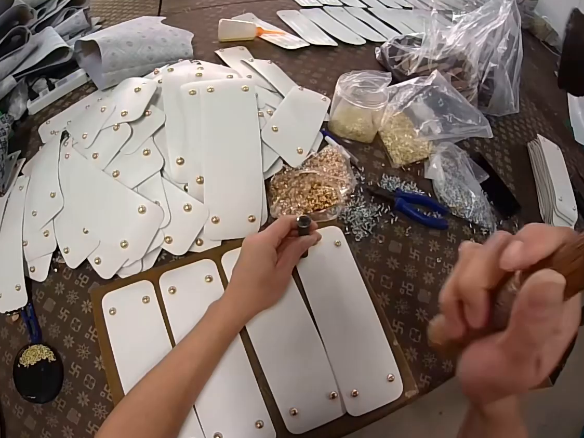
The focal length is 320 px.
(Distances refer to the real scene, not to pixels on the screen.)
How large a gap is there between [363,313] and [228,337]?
0.188 meters

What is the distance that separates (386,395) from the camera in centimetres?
36.2

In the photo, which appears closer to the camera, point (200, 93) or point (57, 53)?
point (200, 93)

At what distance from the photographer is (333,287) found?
437 millimetres

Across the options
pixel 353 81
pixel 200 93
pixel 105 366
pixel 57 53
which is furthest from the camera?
pixel 57 53

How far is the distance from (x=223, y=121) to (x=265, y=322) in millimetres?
294

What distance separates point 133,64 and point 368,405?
79.3cm

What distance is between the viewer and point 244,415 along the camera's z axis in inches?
13.27

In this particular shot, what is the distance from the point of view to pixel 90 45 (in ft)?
2.200

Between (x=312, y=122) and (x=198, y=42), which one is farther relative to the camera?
(x=198, y=42)

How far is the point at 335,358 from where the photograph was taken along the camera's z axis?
38.4cm

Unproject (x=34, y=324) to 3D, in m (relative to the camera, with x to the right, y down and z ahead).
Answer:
(-0.407, 0.161, 0.364)

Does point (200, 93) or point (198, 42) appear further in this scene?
point (198, 42)

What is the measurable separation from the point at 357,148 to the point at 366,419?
0.473m

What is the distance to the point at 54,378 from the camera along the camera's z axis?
12.90 inches

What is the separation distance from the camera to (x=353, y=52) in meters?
0.806

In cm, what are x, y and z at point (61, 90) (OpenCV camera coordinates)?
(-58.2, -35.7, 62.3)

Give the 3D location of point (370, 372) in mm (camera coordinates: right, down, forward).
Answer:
(109, 197, 375)

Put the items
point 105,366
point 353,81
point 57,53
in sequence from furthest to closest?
1. point 57,53
2. point 353,81
3. point 105,366

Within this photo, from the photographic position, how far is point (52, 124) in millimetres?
570

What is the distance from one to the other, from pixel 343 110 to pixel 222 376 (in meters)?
0.509

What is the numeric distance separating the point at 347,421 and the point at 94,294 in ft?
1.337

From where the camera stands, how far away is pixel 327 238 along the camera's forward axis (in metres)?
0.476
